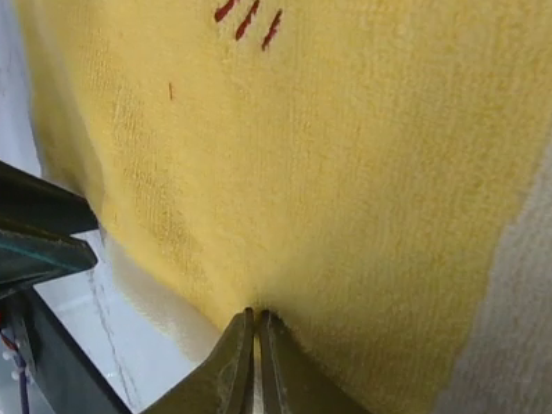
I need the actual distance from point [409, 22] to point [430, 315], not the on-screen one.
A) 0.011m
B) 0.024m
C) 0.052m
C) 0.052m
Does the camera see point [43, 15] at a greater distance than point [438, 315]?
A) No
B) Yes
B) Yes
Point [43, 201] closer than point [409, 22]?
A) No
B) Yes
A) No
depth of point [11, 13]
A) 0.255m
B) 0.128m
A) 0.255m
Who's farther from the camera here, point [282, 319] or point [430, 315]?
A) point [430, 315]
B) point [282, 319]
B) point [282, 319]
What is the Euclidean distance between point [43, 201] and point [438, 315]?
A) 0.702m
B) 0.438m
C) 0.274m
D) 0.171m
D) 0.171m
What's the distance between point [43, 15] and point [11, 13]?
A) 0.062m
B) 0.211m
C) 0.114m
A) 0.062m
